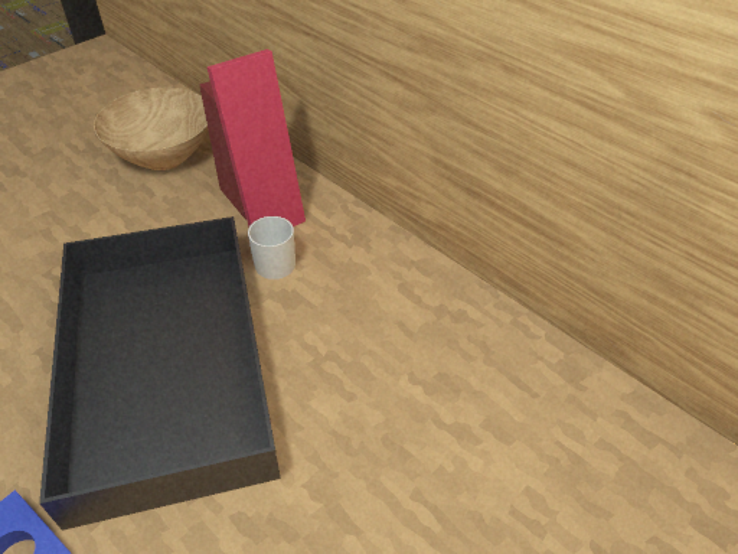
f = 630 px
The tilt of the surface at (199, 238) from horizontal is 90°.
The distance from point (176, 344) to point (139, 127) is 37.2 cm.
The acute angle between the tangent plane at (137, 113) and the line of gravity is 33°.
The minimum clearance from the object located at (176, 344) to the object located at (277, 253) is 1.2 cm.
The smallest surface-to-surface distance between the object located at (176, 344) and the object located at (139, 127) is 13.0 cm.
